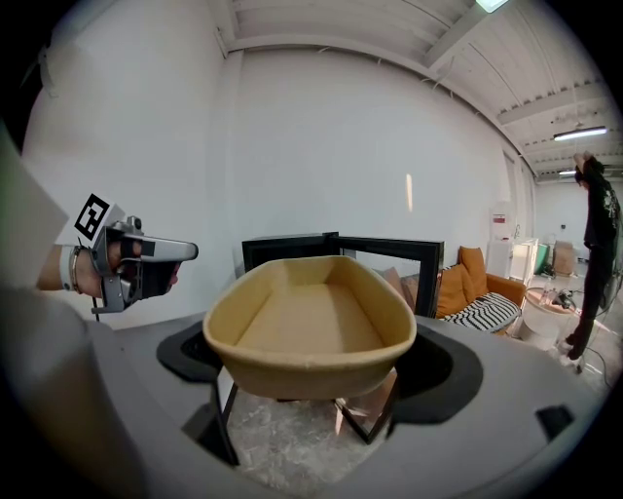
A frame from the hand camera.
Taking depth into account, what's the distance between the fridge at (293, 249) and the surface at (399, 273)? (Unit: cm) Reply in plain English. Answer: About 40 cm, straight-line.
depth of the fridge at (293, 249)
(Unit: cm) Reply in plain English. Answer: The camera is 59 cm from the fridge at (293, 249).
How far back from the lens is the surface at (201, 227)? (Unit: cm) Reply in plain English. Answer: It's about 72 cm away.
If I drew a straight line from the surface at (324, 194) to the surface at (435, 160), how long would it be? (Unit: cm) Reply in plain English. Answer: Estimated: 110 cm.
How far from the camera would you say the surface at (435, 160) is? (Unit: cm) Reply in plain English. Answer: About 97 cm from the camera.
So is the surface at (399, 273) further from the camera than 70 cm, would you say? Return a boolean. Answer: False
Which sits further from the lens, the surface at (448, 243) or the surface at (316, 144)? Reply in plain English. Answer: The surface at (448, 243) is deeper.
